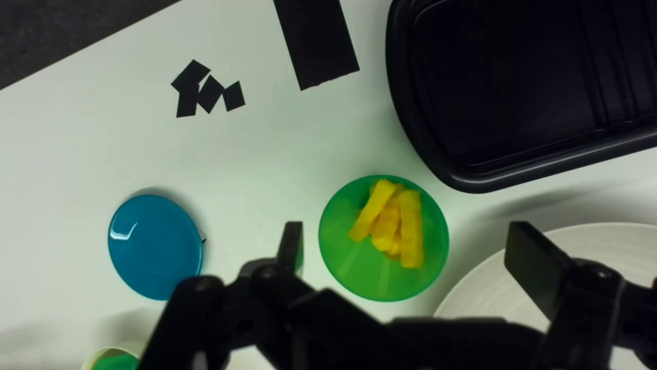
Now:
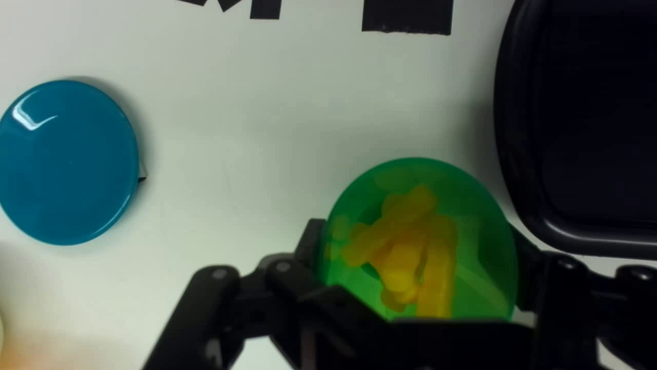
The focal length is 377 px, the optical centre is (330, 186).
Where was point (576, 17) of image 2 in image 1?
[438, 23]
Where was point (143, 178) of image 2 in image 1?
[205, 239]
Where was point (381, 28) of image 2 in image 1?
[311, 84]
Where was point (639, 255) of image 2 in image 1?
[529, 175]
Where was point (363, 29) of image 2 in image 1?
[302, 89]
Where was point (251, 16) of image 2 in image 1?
[228, 109]
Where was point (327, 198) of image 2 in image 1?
[323, 209]
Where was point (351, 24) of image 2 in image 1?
[293, 88]
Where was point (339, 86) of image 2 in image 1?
[300, 133]
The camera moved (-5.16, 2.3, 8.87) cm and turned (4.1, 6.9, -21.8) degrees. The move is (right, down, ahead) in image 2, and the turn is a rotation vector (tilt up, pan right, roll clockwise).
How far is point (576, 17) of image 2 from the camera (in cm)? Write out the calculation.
In image 1: (438, 23)
Lens distortion: small
With the camera's turn undone = (438, 23) rotated by (-4.1, -6.9, 21.8) degrees = (434, 98)
Parallax in x = 434 − 576 = -142 px
Pixels from centre = 434 − 330 = 104 px
Depth = (focal length × move right − pixels from centre × move ahead) ÷ parallax = (377 × (-5.16) − 104 × 8.87) ÷ (-142) = (-1945.32 − 922.48) ÷ (-142) = -2867.8 ÷ (-142) = 20.2 cm
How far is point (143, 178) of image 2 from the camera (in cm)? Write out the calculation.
In image 1: (205, 239)
Lens distortion: small
With the camera's turn undone = (205, 239) rotated by (-4.1, -6.9, 21.8) degrees = (135, 207)
Parallax in y = 207 − 178 = 29 px
Pixels from centre = 207 − 186 = 21 px
Depth = (focal length × move down − pixels from centre × move ahead) ÷ parallax = (377 × 2.3 − 21 × 8.87) ÷ 29 = (867.1 − 186.27) ÷ 29 = 680.83 ÷ 29 = 23.5 cm
